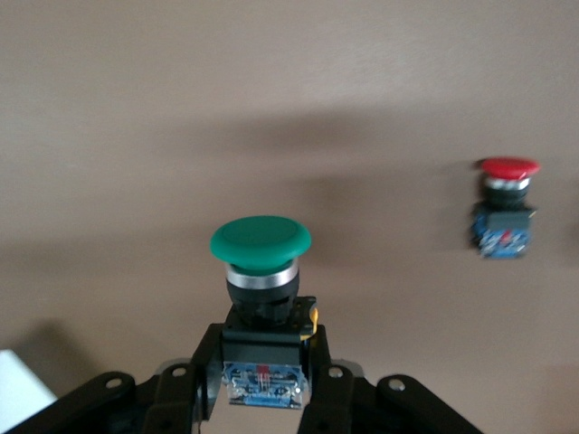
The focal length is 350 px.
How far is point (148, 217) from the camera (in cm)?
33.6
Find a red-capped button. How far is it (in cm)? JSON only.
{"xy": [503, 167], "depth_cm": 26.2}
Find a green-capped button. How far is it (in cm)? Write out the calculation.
Position in the image: (258, 243)
Edges: (210, 244), (309, 244)
Span in the image = 309 − 210 = 99 px
True span ≈ 3.8 cm
Distance from the camera = focal length × true span ÷ span in the image = 350 × 3.8 ÷ 99 = 13.4 cm
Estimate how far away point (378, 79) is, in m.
0.28
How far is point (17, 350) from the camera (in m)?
0.41
